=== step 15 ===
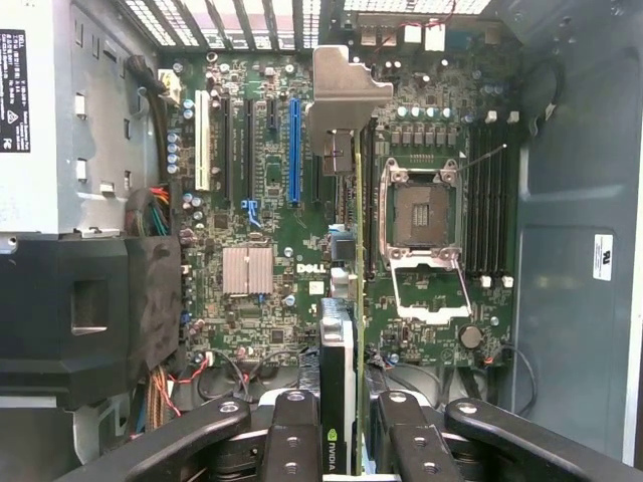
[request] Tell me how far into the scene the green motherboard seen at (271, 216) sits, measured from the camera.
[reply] 0.36 m
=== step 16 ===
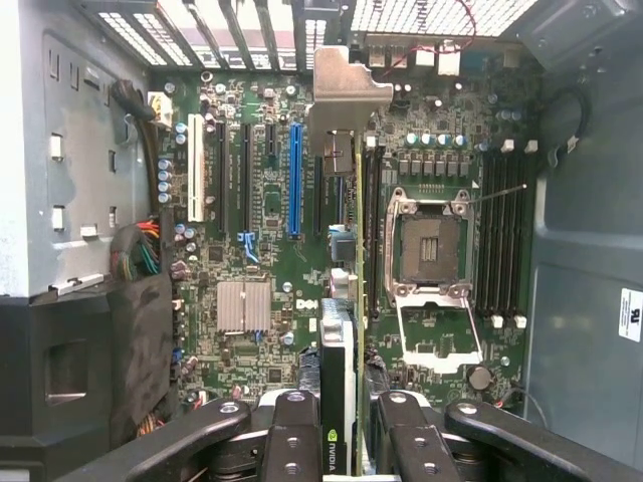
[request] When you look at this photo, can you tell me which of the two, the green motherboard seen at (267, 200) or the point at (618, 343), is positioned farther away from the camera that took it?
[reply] the green motherboard seen at (267, 200)
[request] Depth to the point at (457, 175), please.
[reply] 0.34 m
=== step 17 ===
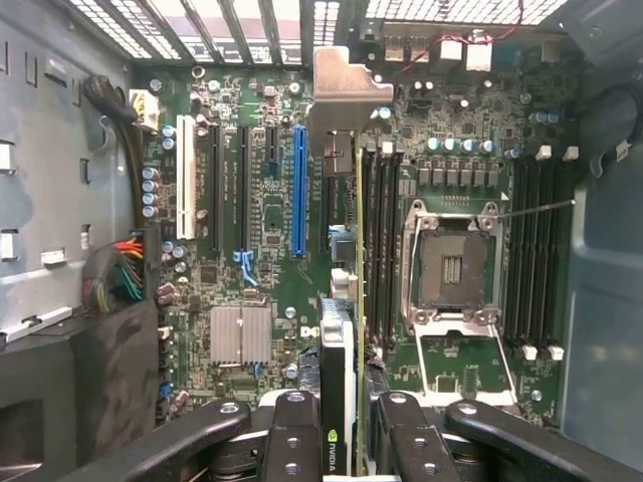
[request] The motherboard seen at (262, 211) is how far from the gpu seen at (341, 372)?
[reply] 0.19 m
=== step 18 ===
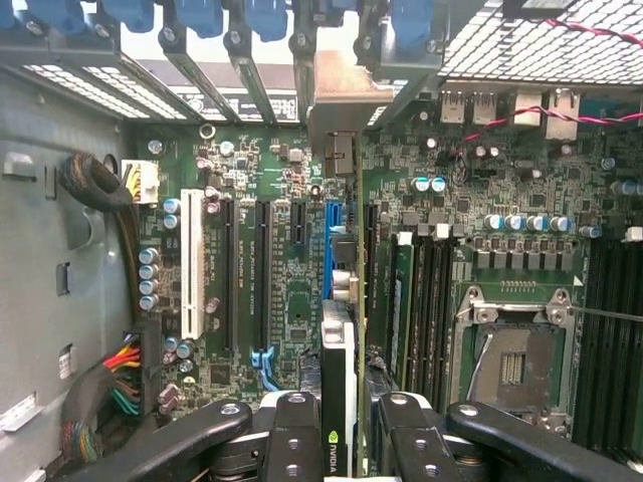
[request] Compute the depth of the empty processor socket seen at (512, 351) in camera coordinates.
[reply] 0.25 m
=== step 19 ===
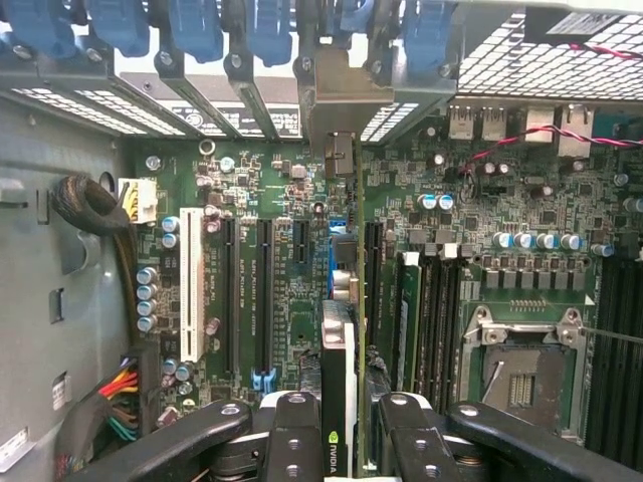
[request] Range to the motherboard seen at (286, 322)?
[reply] 0.23 m
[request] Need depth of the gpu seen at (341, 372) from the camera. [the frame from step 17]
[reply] 0.13 m
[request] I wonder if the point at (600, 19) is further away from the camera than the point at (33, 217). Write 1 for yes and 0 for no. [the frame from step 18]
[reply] 0
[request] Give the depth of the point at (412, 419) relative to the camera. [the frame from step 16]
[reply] 0.10 m
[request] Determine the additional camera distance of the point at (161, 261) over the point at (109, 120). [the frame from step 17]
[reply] 0.04 m
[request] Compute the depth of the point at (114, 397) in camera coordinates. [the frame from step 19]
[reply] 0.19 m
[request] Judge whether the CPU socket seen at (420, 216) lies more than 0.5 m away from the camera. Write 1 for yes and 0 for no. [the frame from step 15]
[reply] 0
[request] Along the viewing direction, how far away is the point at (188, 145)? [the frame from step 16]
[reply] 0.32 m
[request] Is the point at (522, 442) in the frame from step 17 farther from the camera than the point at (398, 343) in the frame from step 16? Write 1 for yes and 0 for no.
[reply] 0
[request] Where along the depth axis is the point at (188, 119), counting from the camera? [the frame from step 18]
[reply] 0.22 m
